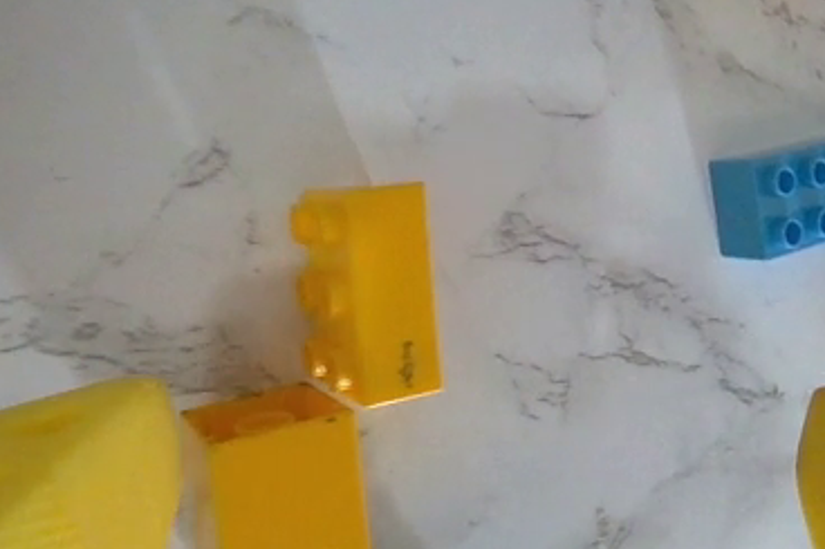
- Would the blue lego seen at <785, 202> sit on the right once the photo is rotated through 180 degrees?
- no
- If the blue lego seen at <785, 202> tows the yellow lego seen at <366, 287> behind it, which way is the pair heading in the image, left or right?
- right
